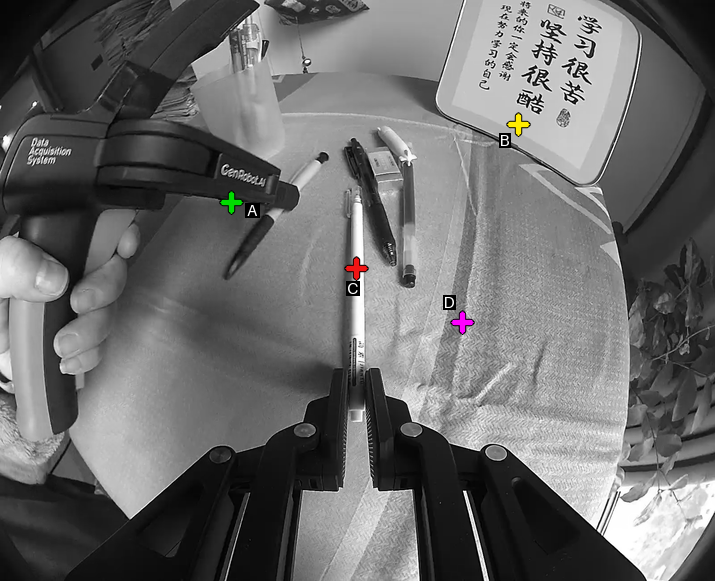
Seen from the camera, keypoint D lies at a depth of 14.4cm.
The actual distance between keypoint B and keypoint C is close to 22.9cm.
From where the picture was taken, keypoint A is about 20.4cm away.
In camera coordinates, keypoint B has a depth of 19.4cm.
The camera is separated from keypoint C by 15.7cm.
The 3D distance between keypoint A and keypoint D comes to 20.0cm.
